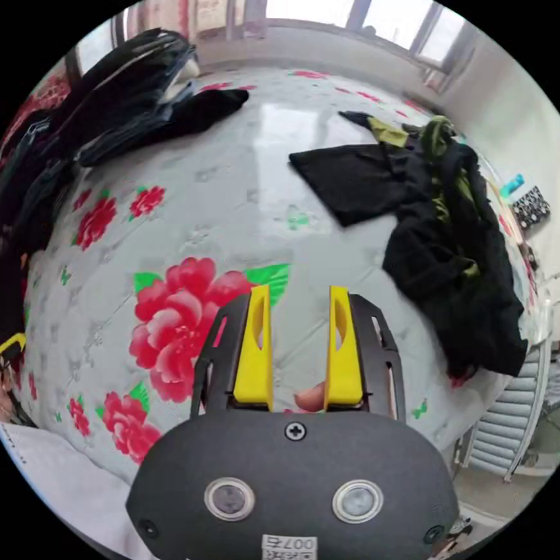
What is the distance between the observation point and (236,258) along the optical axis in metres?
0.28

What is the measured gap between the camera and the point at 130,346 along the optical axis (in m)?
0.22

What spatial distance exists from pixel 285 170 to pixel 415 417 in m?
0.55

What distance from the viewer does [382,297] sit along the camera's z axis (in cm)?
27.1

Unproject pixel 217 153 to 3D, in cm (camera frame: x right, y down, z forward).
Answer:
(-15.3, -30.8, 36.7)

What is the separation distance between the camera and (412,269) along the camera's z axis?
0.852 feet

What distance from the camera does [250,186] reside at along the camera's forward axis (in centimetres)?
33.1

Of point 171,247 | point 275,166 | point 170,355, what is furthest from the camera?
point 275,166

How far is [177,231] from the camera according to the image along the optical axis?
0.960ft

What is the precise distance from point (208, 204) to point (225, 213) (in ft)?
0.14

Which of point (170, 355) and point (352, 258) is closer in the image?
point (170, 355)

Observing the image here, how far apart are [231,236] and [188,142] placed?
1.230 ft

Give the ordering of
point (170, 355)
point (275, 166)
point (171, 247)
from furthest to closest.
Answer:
point (275, 166), point (171, 247), point (170, 355)

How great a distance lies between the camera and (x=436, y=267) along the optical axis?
23.4 centimetres

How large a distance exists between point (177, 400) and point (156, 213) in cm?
34.0

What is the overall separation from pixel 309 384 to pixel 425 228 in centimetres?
33.8

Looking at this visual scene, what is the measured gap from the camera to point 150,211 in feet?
1.01

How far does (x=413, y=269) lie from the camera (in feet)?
0.85

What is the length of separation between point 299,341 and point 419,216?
0.33 metres

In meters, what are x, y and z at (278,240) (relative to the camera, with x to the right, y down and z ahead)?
(-0.002, -0.065, 0.292)

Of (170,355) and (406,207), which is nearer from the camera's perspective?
(170,355)

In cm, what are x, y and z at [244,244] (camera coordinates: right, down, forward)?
(-5.7, -5.7, 28.7)
